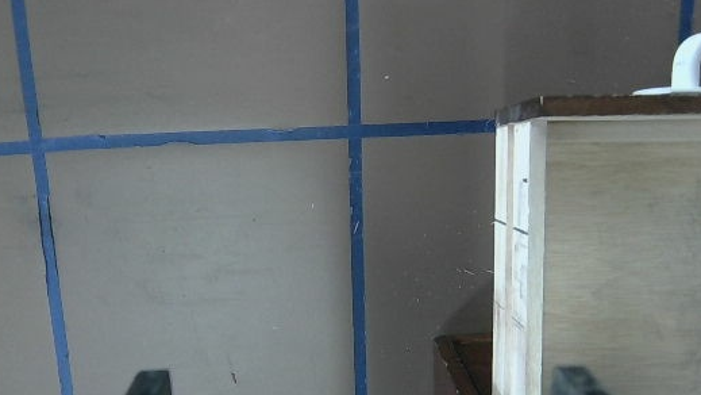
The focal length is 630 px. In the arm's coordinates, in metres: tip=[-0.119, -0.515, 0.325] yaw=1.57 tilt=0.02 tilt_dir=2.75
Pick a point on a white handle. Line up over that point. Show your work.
White handle: at (688, 57)
Spot straight below the gripper: (338, 192)
Gap right in the picture ≈ 0.175 m
Gap up in the picture ≈ 0.086 m
Picture right, in the arm's axes = (cos(yaw), sin(yaw)) = (cos(1.57), sin(1.57)) = (0.001, 1.000)
Picture up, in the arm's axes = (-sin(yaw), cos(yaw)) = (-1.000, 0.001)
Move = gap right · picture right + gap up · picture up = 0.175 · (0.001, 1.000) + 0.086 · (-1.000, 0.001) = (-0.086, 0.175) m
New position = tip + move = (-0.119, -0.515) + (-0.086, 0.175) = (-0.205, -0.340) m
Length of the move = √((-0.086)² + 0.175²) = 0.195 m
Lined up before the move (within 0.02 m)? 0.195 ≥ 0.02, so no
